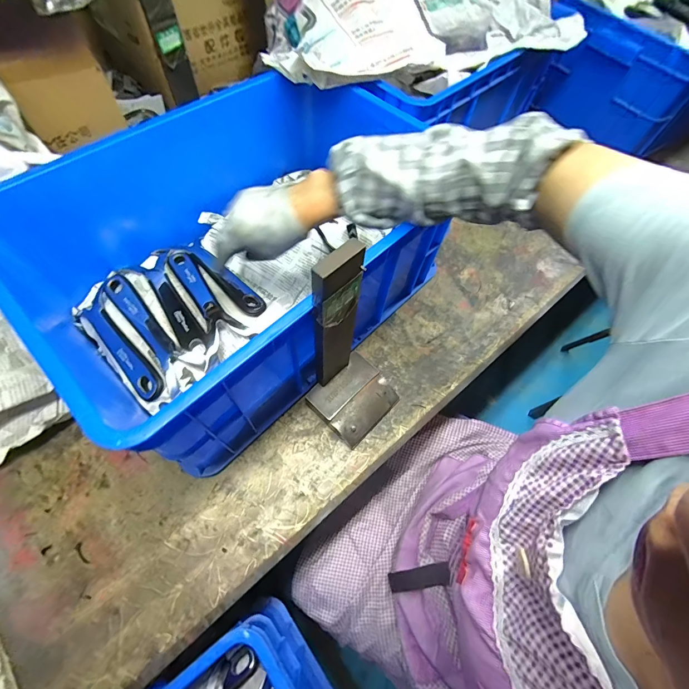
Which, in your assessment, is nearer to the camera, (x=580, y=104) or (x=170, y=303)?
(x=170, y=303)

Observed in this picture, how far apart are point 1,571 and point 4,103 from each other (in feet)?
1.705

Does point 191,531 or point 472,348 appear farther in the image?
point 472,348

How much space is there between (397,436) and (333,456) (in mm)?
91

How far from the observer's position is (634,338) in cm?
23.4

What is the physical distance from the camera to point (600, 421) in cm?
23.6

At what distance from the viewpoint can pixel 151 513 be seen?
40.9cm

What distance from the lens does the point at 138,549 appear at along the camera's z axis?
39.2 centimetres

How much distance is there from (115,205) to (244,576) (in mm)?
531

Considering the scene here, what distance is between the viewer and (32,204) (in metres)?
0.413

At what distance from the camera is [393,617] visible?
0.496m

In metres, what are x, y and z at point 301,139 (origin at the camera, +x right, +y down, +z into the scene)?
(-0.073, -0.348, 0.581)

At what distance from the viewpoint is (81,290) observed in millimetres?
498

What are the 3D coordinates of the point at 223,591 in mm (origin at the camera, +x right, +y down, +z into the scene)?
(-134, 272, 378)

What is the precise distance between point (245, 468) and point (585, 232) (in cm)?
43.4

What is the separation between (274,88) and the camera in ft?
1.685

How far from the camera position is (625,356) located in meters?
0.237

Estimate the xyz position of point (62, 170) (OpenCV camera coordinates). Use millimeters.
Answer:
(-355, -219, 431)

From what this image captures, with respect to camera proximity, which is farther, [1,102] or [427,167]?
[1,102]

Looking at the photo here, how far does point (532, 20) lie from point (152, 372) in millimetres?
924

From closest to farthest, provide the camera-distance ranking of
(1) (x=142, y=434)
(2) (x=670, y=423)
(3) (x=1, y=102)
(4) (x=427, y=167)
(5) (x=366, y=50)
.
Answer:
(2) (x=670, y=423)
(1) (x=142, y=434)
(4) (x=427, y=167)
(3) (x=1, y=102)
(5) (x=366, y=50)

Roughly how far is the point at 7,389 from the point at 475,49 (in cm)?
87.7

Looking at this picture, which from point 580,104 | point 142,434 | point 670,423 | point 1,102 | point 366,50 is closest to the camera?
point 670,423
